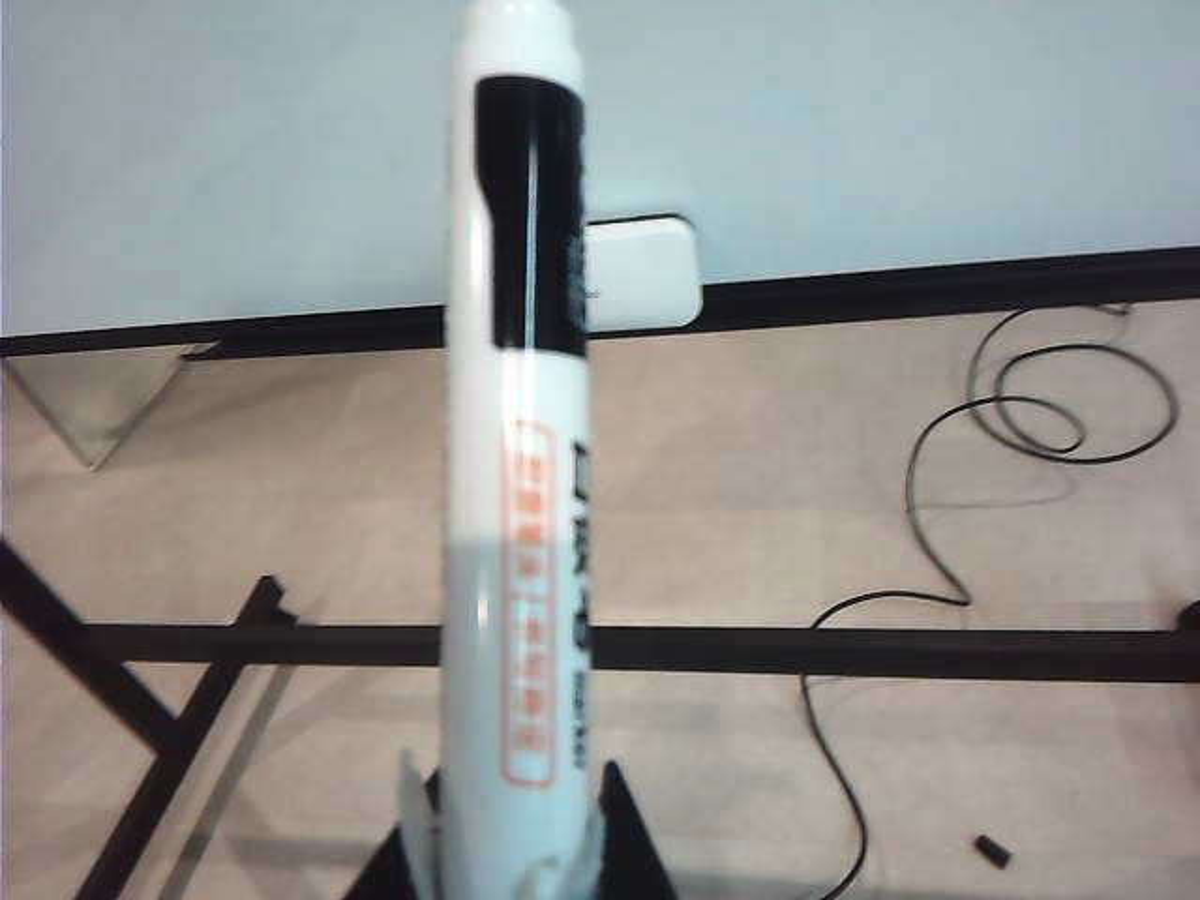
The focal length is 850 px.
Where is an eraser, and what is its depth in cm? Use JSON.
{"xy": [642, 276], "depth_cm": 45.0}
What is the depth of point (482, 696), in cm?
7.8
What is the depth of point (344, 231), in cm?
50.1
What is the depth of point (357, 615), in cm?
128.7
